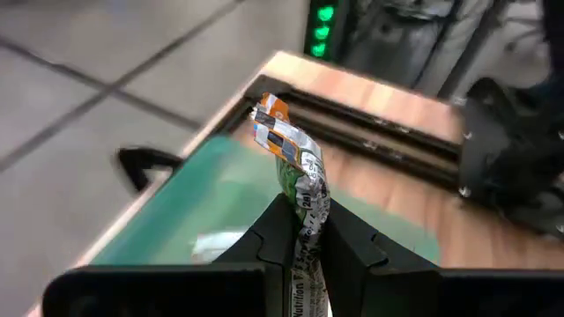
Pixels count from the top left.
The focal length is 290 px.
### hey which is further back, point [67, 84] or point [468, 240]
point [67, 84]

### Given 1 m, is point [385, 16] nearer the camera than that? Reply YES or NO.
NO

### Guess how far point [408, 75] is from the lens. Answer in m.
1.56 m

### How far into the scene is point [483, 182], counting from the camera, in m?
0.34 m

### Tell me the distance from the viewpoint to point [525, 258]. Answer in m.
0.31 m

